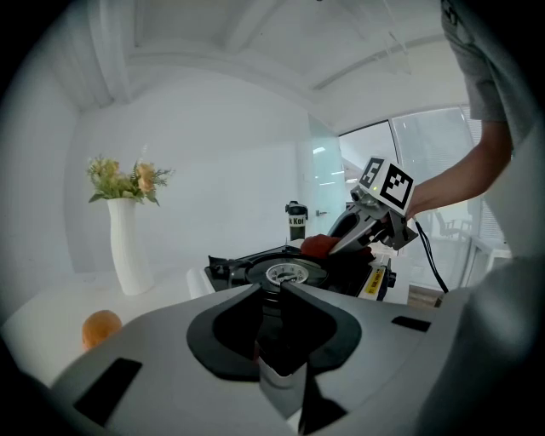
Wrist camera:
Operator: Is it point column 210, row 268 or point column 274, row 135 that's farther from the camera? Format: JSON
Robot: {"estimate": "point column 274, row 135"}
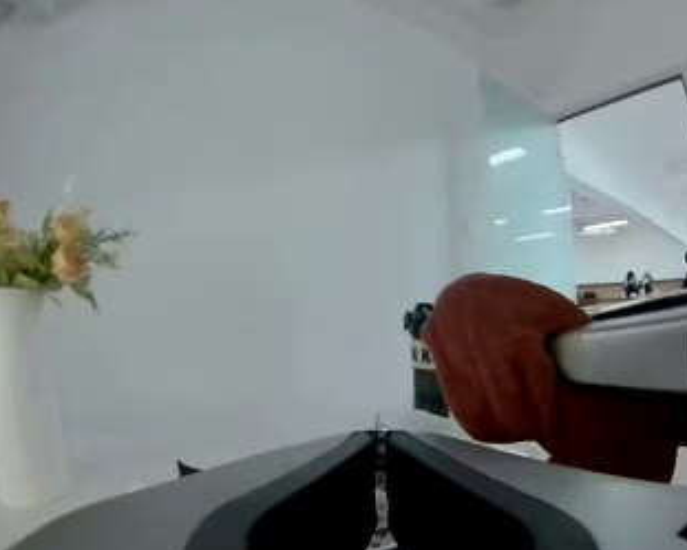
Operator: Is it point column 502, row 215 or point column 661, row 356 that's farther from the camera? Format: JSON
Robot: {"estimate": "point column 502, row 215"}
